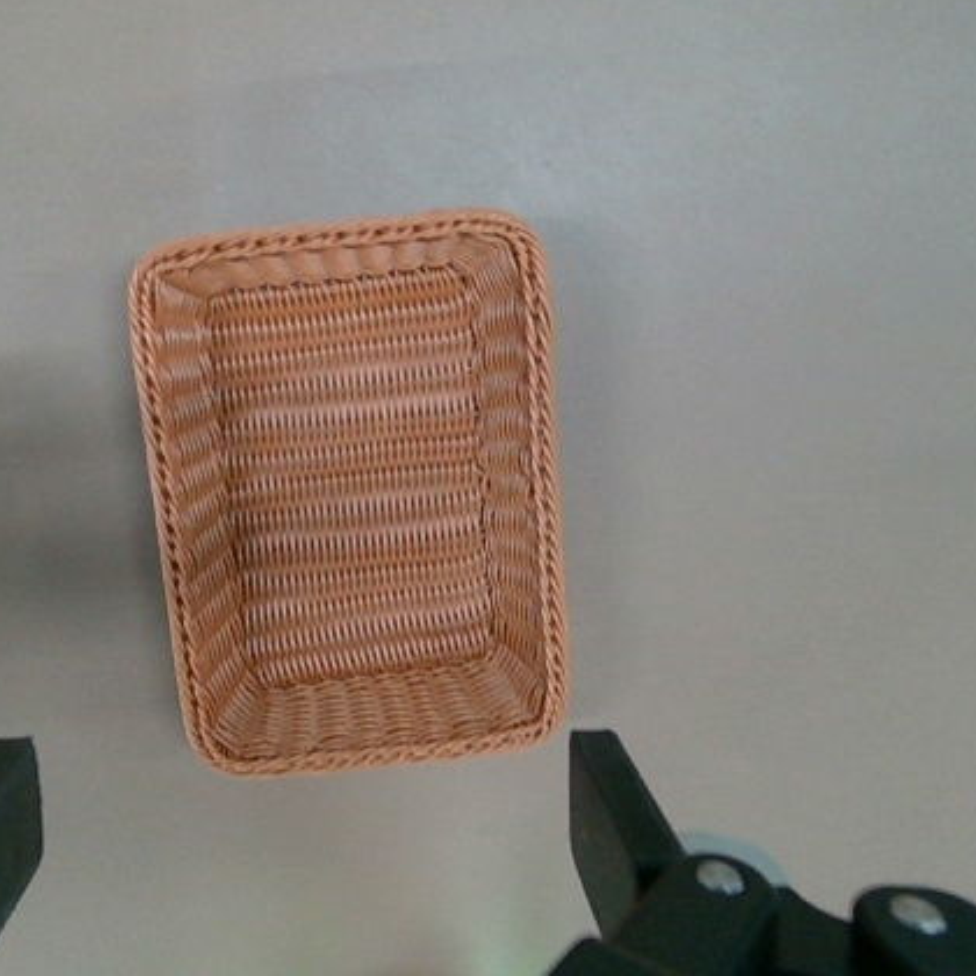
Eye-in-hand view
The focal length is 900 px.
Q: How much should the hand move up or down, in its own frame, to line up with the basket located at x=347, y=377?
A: 1.5in up
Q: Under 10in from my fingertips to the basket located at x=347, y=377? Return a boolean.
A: False
